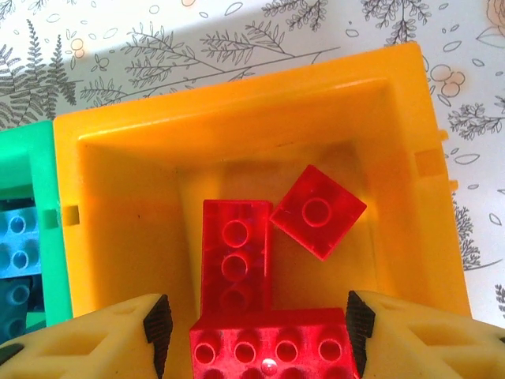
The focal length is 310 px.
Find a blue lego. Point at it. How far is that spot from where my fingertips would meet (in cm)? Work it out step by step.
Where the fingertips would meet: pixel (258, 306), depth ≈ 9.3 cm
Blue lego: pixel (20, 253), depth ≈ 14.3 cm
Forward = object depth - fingertip depth = 14.3 - 9.3 = 5.0 cm
Right of the fingertips ≈ -11.1 cm
Down from the fingertips ≈ -0.6 cm
Straight-line distance = sqrt(forward^2 + right^2 + down^2) = sqrt(5.0^2 + (-11.1)^2 + (-0.6)^2) = 12.2 cm
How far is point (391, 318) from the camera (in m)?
0.071
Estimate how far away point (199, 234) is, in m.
0.174
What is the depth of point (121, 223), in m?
0.119
